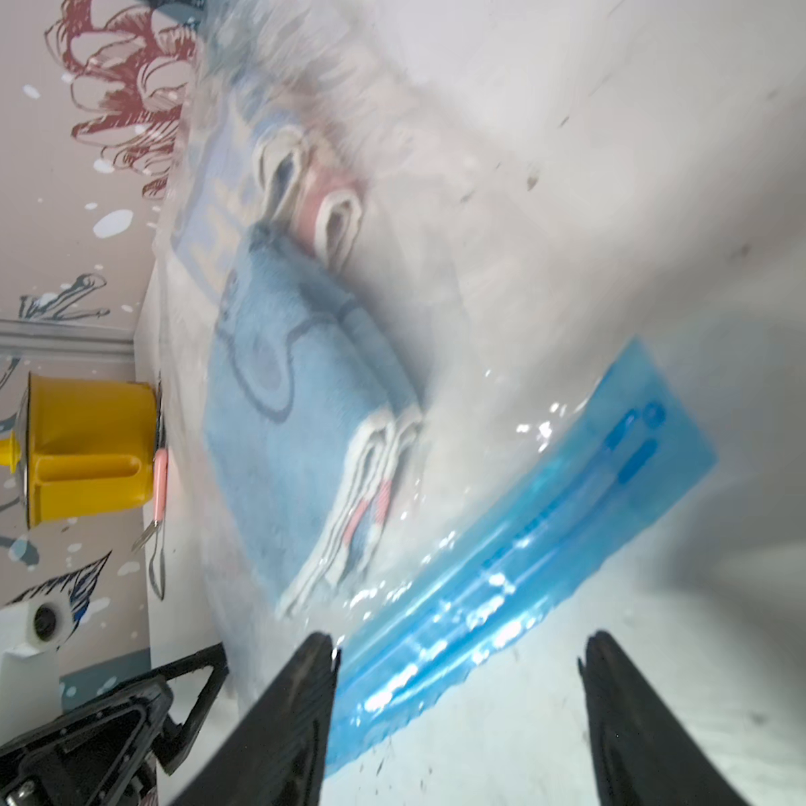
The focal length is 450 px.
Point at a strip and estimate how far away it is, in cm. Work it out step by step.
Position in the image: (551, 503)
Endpoints: (460, 534), (543, 618)
Apparent span = √((543 − 460)² + (618 − 534)²) = 118 px
Real span ≈ 3.7 cm
Distance from the camera = focal length × real span / apparent span = 450 × 3.7 / 118 = 14.1 cm
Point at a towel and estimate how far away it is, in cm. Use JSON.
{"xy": [292, 433], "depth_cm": 19.4}
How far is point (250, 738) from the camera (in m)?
0.067
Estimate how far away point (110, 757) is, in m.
0.247
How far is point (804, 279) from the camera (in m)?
0.088
